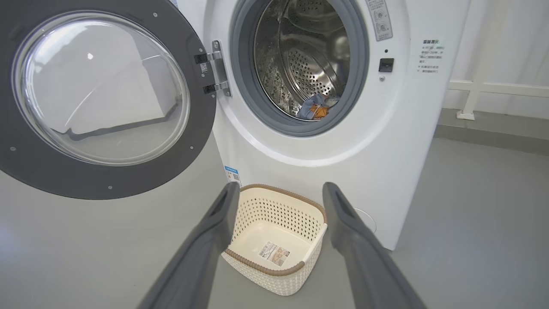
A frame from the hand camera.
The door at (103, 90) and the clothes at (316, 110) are 19.4 inches apart.
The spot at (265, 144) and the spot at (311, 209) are 8.2 inches apart.
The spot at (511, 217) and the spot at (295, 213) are 24.3 inches apart.
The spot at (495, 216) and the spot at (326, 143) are 22.3 inches apart.
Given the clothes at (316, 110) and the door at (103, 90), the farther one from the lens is the clothes.
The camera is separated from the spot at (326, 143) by 19.0 inches.
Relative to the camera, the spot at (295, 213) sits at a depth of 23.1 inches.
